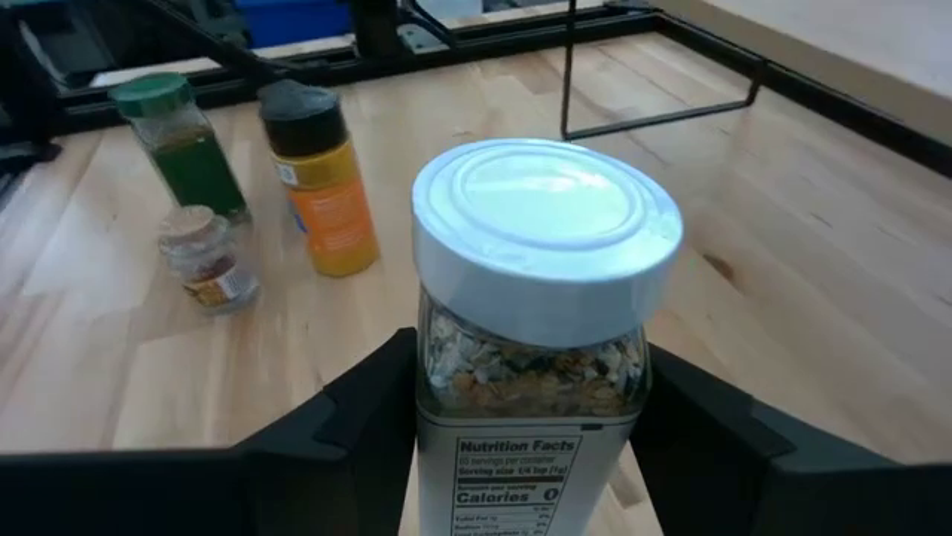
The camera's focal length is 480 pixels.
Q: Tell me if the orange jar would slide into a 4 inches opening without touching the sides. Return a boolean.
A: true
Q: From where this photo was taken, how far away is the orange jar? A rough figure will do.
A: 10 inches
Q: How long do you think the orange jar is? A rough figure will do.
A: 5 inches
